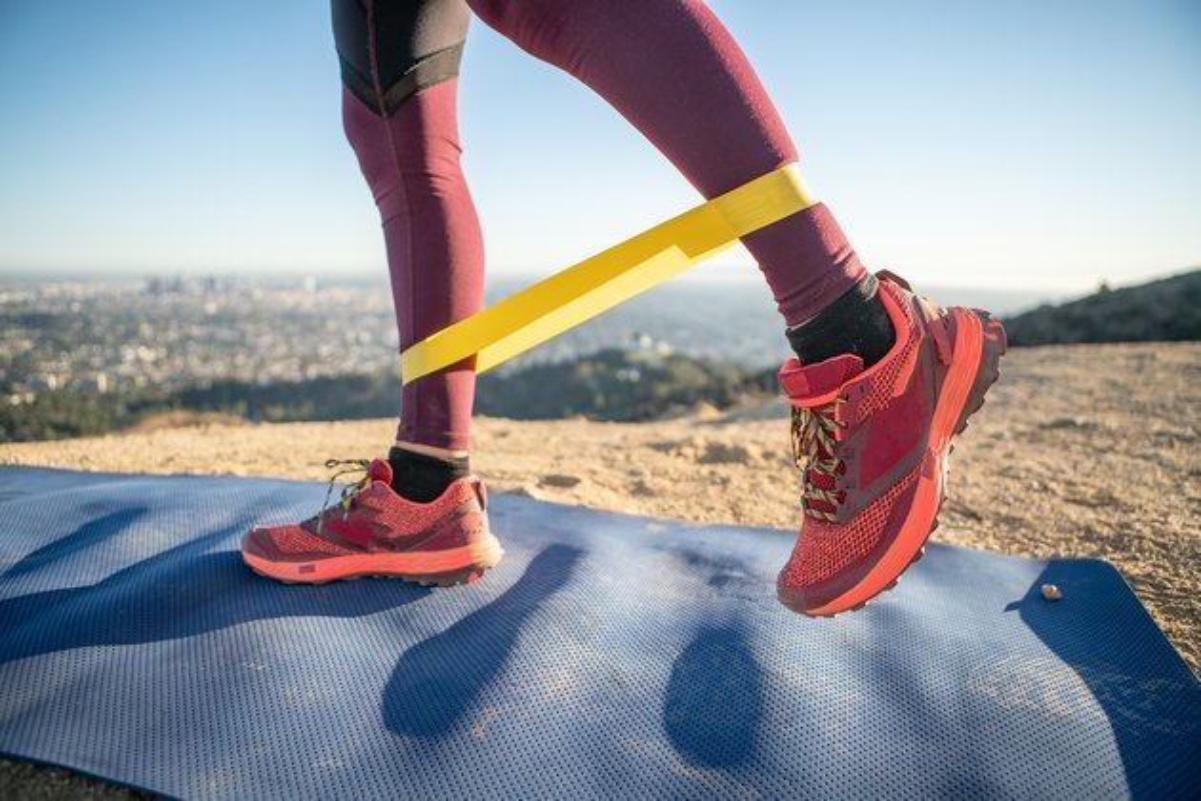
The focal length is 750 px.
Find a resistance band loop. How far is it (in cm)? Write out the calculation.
Location: (607, 279)
Edge pixels: (401, 374), (801, 184)
Size in the image = √((801 − 401)² + (374 − 184)²) = 443 px
True size ≈ 31.9 cm
Distance from the camera = focal length × true size / size in the image = 750 × 31.9 / 443 = 54.0 cm
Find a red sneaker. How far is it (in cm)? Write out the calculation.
Location: (879, 449)
Edge pixels: (811, 613), (940, 308)
Size in the image = √((940 − 811)² + (613 − 308)²) = 331 px
True size ≈ 24.7 cm
Distance from the camera = focal length × true size / size in the image = 750 × 24.7 / 331 = 56.0 cm
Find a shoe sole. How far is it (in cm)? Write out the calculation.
Location: (933, 470)
Edge pixels: (853, 611), (997, 321)
Size in the image = √((997 − 853)² + (611 − 321)²) = 324 px
True size ≈ 25.1 cm
Distance from the camera = focal length × true size / size in the image = 750 × 25.1 / 324 = 58.1 cm
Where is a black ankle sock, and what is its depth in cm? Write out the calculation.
Location: (847, 327)
Edge pixels: (793, 349), (887, 309)
Size in the image = √((887 − 793)² + (349 − 309)²) = 102 px
True size ≈ 7.2 cm
Distance from the camera = focal length × true size / size in the image = 750 × 7.2 / 102 = 52.9 cm
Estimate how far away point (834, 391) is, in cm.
54.4
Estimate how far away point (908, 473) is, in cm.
56.2
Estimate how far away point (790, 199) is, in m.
0.489
